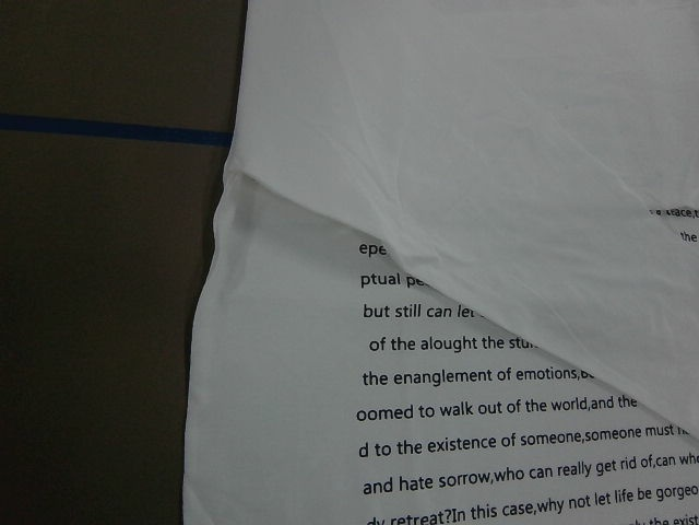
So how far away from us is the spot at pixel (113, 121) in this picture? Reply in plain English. Close to 323 millimeters.
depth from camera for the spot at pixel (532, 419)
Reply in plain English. It's about 365 millimeters away.
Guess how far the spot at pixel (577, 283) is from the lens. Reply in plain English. 393 millimeters.
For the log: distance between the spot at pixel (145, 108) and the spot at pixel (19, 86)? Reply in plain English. It's about 74 millimeters.
